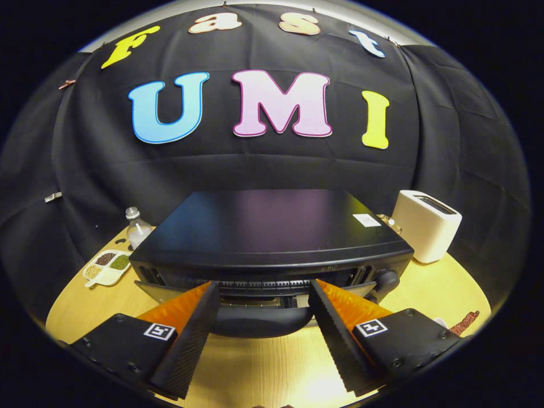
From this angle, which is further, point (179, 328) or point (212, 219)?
point (212, 219)

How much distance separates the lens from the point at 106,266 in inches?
12.38

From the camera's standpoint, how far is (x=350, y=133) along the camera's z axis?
0.653 meters

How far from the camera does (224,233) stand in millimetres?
210

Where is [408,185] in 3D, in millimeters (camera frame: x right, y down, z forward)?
(736, -125, 794)

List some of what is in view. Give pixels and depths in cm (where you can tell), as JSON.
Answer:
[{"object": "white pop-up toaster", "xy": [426, 225]}, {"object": "dark curved handle", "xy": [262, 323]}, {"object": "toaster oven", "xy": [270, 235], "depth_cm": 20.5}, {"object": "small clear bottle", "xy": [137, 228]}, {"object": "wooden table", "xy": [255, 369]}, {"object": "round knob", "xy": [387, 279], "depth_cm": 17.1}]

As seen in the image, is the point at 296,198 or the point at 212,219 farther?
the point at 296,198

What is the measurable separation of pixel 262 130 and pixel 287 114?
11.6 centimetres

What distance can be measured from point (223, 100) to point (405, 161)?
2.890 feet

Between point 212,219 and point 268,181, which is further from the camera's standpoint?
point 268,181

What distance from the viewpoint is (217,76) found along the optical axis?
1.637ft

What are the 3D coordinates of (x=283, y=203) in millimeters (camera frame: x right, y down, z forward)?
(19, -1, 295)

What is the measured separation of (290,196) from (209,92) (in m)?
0.548

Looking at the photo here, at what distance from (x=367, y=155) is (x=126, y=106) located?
3.328 feet

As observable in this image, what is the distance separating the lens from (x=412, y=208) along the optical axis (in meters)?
0.407

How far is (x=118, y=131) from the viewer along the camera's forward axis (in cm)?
47.5

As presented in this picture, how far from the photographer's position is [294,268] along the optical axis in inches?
6.21

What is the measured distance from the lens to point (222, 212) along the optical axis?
0.266 metres
